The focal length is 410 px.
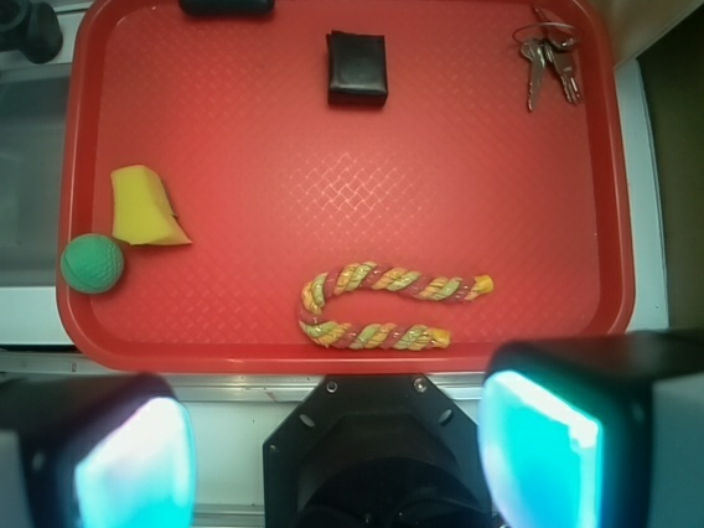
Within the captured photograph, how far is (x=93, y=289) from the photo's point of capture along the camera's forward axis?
27.1 centimetres

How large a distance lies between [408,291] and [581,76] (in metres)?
0.220

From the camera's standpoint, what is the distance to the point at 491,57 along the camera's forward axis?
31.0 centimetres

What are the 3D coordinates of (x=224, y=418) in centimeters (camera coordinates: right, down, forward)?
(-9.0, 11.0, 28.7)

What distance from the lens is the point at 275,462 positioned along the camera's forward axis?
0.853ft

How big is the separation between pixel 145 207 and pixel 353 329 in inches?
6.61

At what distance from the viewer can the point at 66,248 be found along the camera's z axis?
266mm

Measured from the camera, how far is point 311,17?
1.005 feet

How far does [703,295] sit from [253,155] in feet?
1.115

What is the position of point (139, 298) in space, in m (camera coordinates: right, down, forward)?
(-0.152, 0.025, 0.285)

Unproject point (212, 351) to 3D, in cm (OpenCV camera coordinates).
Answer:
(-9.6, 6.1, 28.0)

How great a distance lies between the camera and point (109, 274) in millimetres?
272

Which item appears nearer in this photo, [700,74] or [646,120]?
[700,74]

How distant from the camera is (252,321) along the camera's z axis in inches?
11.33

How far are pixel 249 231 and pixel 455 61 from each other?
20.3cm

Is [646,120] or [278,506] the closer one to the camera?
[278,506]

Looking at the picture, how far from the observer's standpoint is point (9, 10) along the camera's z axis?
0.255 metres

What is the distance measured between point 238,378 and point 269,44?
9.89 inches

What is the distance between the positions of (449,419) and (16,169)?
368 millimetres

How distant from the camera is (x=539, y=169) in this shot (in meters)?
0.306
